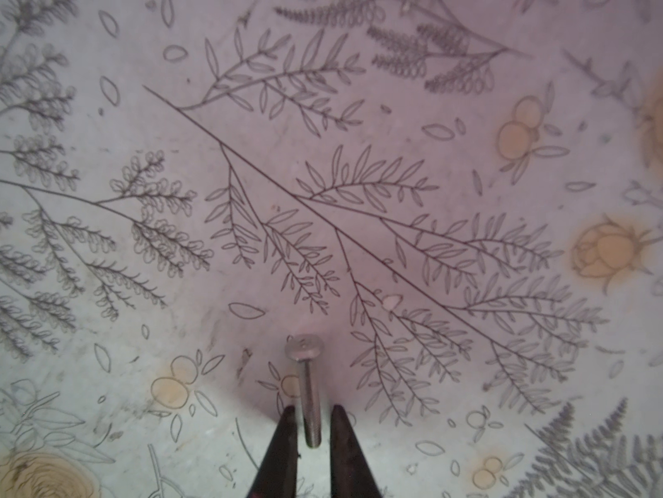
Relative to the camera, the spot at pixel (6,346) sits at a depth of 85 mm.
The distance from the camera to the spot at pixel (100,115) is 75 mm.
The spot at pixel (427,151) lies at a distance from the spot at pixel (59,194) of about 108 mm.
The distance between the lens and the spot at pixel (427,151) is 82 mm.
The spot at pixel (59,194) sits 78 mm from the camera.
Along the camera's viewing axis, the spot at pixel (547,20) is 78 mm out.
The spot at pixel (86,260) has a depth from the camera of 82 mm.
